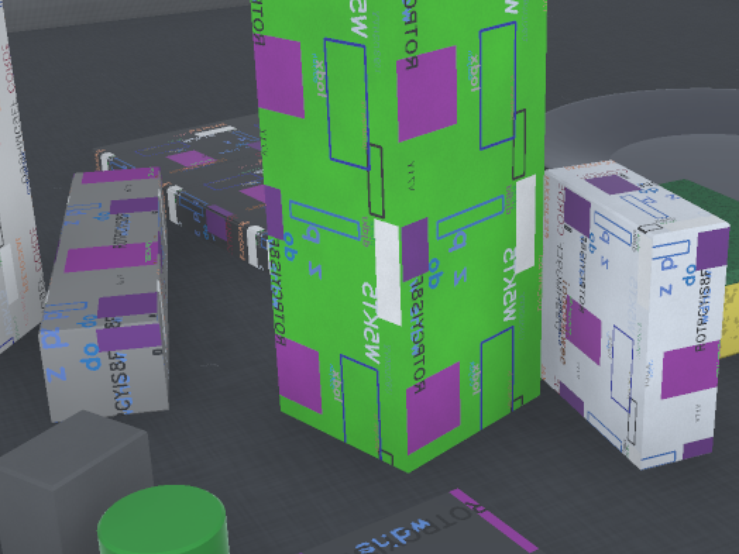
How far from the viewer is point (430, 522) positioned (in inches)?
13.55

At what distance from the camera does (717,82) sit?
0.898m

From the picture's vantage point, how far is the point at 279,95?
40.6 centimetres

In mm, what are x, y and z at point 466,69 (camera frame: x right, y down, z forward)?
(31, -66, 386)

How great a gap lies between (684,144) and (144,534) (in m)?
0.493

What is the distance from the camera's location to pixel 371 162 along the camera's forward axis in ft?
1.260

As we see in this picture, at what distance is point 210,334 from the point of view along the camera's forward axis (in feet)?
1.734

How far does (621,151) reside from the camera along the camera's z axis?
2.413 feet

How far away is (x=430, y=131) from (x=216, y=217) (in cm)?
25.5

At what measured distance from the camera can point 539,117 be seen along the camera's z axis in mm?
420

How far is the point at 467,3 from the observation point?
0.379 m

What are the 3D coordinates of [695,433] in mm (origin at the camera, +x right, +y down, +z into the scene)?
(112, 54, 416)

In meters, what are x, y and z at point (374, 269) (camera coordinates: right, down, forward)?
(0.002, -0.002, 0.399)

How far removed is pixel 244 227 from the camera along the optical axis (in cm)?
59.8
